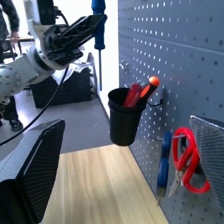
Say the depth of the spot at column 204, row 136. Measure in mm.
91
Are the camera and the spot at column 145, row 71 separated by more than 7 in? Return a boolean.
True
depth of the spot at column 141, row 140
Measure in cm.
53.5
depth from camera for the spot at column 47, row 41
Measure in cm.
30.0
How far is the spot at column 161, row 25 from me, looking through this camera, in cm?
32.2
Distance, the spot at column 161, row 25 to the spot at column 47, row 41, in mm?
197
